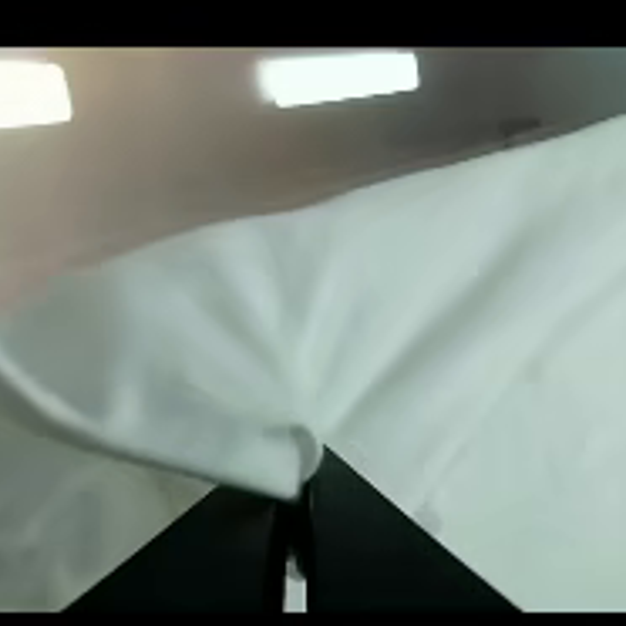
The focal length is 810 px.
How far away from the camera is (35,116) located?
0.671 feet

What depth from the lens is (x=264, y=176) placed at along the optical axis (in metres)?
0.262

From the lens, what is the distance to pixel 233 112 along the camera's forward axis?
0.251m

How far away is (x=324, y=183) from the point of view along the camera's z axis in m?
0.283

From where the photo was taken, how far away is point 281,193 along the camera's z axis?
0.268 meters

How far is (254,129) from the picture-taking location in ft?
0.846

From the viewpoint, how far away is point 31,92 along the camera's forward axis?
0.666 ft

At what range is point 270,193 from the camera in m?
0.264

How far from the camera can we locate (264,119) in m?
0.261
